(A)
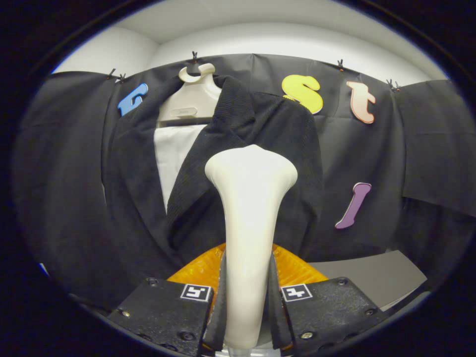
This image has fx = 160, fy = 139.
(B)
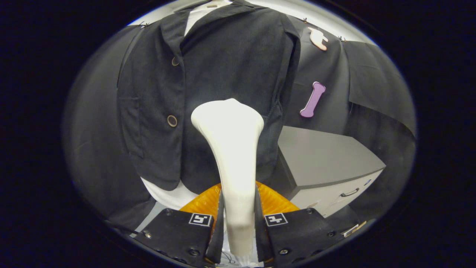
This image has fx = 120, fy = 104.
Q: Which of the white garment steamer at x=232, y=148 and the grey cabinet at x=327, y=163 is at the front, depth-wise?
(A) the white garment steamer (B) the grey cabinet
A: A
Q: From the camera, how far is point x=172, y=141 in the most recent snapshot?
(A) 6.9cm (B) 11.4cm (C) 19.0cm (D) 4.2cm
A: C
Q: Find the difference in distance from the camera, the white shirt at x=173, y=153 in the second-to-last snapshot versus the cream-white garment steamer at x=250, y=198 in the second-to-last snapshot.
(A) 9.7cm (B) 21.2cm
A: A
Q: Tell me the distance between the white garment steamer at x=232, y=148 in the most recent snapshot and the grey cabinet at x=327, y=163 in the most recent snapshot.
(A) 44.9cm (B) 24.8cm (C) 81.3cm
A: B
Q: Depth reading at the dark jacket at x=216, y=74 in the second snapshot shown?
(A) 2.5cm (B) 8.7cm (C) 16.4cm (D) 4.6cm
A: C
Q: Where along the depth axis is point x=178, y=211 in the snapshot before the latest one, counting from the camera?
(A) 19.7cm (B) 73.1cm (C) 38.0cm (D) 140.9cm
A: A
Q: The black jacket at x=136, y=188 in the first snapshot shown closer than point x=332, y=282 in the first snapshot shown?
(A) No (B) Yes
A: A
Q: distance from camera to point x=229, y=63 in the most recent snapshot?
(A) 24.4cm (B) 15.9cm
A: B
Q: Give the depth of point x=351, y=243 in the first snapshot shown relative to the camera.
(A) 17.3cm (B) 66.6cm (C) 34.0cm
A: B
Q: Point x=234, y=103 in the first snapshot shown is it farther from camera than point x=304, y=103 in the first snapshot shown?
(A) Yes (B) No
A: B
